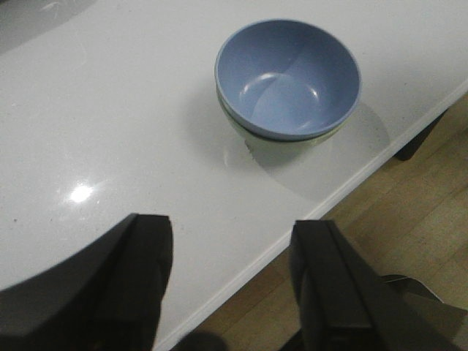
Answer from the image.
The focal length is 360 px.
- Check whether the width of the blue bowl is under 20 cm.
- Yep
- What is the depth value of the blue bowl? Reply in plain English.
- The blue bowl sits about 38.6 cm away.
